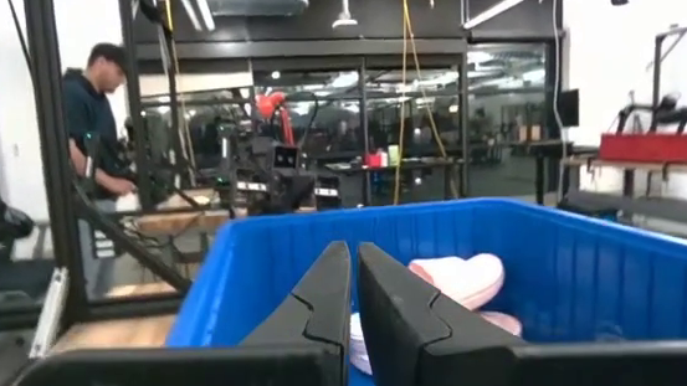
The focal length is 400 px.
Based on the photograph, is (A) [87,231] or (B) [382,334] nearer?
(B) [382,334]

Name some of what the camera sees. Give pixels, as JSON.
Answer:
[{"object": "person", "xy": [95, 129]}]

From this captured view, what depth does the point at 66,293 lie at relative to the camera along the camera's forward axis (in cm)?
69.5

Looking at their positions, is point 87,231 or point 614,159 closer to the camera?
point 87,231

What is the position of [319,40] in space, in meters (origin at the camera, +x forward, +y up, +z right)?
(5.244, 1.987, -0.311)

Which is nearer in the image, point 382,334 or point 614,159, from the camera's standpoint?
point 382,334

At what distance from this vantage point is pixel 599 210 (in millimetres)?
3367

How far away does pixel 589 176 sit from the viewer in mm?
3971

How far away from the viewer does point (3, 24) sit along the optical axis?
10.073 feet

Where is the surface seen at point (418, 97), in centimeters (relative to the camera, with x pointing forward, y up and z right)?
(538.3, 125.9, 97.3)

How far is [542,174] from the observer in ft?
15.611

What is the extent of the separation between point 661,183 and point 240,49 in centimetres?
461.5

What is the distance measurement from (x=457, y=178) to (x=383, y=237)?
204.83 inches

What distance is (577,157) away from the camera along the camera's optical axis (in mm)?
3714

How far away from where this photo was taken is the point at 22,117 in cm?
316.8

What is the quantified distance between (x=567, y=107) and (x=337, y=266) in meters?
4.682

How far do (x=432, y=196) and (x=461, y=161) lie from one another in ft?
2.070

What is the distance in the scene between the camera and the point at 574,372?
3.8cm
